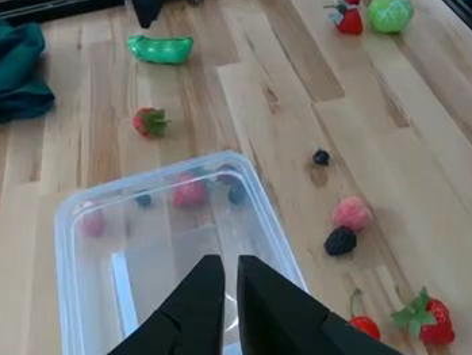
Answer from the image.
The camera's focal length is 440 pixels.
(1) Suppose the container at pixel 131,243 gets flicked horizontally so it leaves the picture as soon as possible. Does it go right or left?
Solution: Left.
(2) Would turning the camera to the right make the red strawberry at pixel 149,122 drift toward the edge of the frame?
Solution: Yes.
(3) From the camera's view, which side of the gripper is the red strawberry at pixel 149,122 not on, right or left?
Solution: Right.
